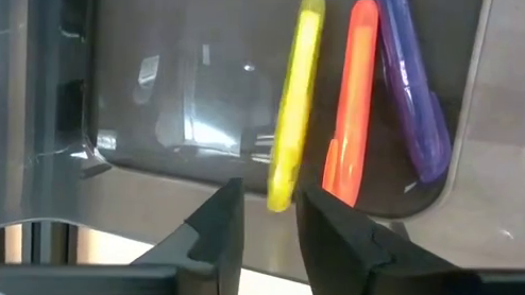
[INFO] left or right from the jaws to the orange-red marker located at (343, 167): right
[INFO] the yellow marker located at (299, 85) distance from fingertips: 5.2 centimeters
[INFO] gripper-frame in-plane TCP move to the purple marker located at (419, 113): 6.0 centimeters to the right and 1.8 centimeters up
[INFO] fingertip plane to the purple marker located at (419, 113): 3.6 centimeters
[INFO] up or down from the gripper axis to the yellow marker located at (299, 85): up
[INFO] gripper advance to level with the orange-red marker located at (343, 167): 3.3 centimeters
